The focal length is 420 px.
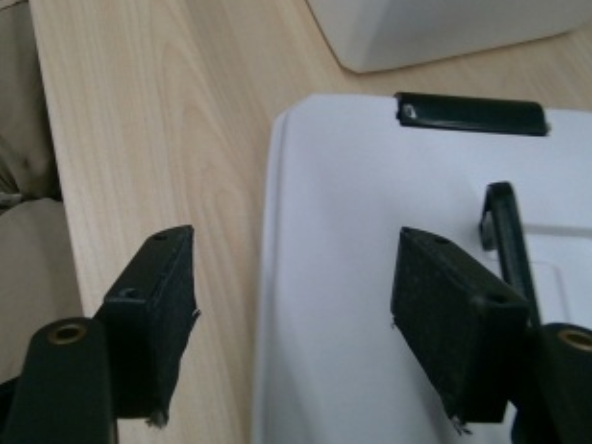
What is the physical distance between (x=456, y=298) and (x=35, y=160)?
34.9 cm

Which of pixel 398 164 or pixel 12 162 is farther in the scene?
pixel 12 162

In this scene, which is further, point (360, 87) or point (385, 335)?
point (360, 87)

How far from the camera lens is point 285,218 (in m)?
0.17

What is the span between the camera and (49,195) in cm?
33.9

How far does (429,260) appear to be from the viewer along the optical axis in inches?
3.49

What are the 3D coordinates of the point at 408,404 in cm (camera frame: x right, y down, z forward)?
(3.9, 6.4, 14.9)

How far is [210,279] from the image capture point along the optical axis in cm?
18.2

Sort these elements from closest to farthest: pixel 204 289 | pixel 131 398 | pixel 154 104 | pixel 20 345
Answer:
pixel 131 398, pixel 204 289, pixel 154 104, pixel 20 345

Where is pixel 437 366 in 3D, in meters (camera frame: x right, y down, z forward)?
(0.027, 0.028, 0.085)

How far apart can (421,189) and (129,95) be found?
151 mm

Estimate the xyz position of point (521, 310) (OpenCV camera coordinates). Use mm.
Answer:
(36, 14, 71)

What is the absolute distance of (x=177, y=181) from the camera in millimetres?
197

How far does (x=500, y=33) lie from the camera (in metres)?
0.24

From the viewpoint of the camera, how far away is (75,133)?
0.20 meters

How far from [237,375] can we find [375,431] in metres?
0.06

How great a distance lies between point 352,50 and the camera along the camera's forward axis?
21.6 cm

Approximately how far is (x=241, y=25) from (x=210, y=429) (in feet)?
0.68

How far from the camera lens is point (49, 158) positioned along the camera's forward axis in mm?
328

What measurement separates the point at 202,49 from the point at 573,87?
212mm

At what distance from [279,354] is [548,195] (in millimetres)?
133

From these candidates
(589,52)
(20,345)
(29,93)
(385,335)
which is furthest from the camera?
(29,93)

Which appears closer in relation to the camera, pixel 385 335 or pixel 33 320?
pixel 385 335
